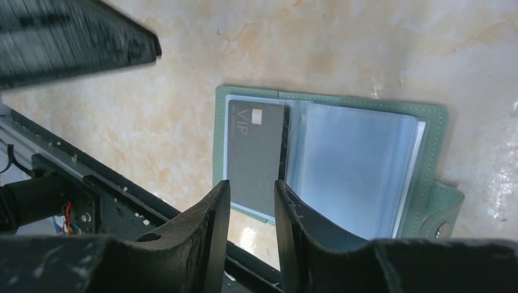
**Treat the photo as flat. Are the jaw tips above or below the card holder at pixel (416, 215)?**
The jaw tips appear above the card holder at pixel (416, 215) in the photo.

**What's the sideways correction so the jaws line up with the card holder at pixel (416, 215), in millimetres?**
It comes to 94 millimetres right.

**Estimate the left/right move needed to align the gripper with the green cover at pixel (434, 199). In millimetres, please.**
It's 102 millimetres right.

